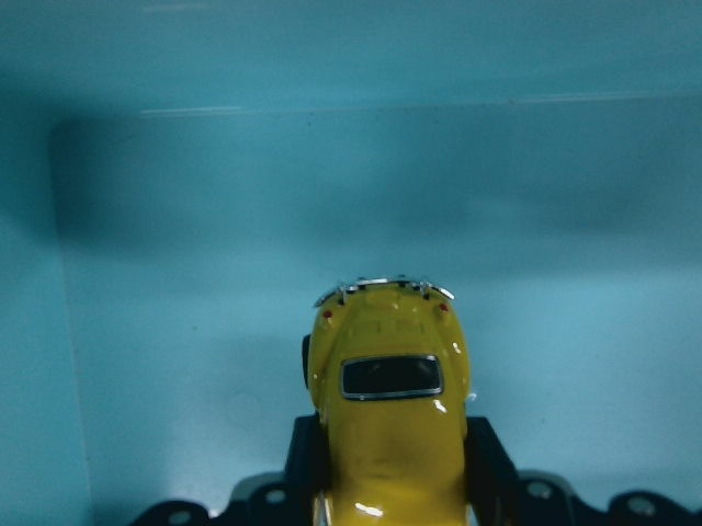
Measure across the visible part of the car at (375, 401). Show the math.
True span ≈ 4.3 cm
Opposite edges: (313, 401), (464, 401)
Apparent span = 464 − 313 = 151 px
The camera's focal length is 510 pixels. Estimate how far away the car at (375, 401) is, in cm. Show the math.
Depth = focal length × true span ÷ apparent span = 510 × 4.3 ÷ 151 = 14.5 cm
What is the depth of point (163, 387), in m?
0.20
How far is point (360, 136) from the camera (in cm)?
19.6
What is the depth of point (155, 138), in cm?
19.4
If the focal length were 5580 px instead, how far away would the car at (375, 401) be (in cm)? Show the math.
Depth = focal length × true span ÷ apparent span = 5580 × 4.3 ÷ 151 = 158.9 cm
